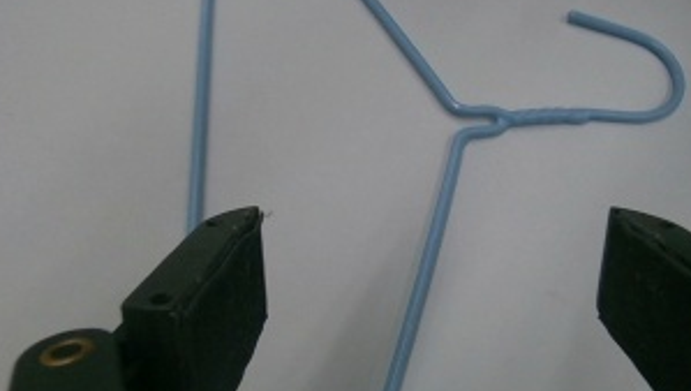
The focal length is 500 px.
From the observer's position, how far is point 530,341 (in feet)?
0.51

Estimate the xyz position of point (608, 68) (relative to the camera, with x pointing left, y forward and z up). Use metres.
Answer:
(-0.111, 0.205, 0.053)

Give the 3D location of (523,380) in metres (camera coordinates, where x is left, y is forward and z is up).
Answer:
(-0.055, 0.150, -0.057)

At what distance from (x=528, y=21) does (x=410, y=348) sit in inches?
5.98

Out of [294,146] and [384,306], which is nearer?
[384,306]

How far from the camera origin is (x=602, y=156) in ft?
0.61

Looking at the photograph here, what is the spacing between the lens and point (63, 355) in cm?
6.7

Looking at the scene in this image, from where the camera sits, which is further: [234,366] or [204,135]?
[204,135]

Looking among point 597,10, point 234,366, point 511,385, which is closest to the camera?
point 234,366

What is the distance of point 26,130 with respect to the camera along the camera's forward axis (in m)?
0.20

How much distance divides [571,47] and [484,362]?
0.460 feet

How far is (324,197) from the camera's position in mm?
182

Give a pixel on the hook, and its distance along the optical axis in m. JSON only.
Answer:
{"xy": [678, 79], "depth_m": 0.199}

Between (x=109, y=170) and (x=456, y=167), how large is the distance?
0.418 feet

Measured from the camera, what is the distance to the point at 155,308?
0.07 meters

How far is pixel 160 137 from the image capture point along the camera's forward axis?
7.72 inches

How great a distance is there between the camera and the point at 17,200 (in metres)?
0.18

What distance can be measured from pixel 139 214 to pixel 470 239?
0.381ft

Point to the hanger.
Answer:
(414, 304)
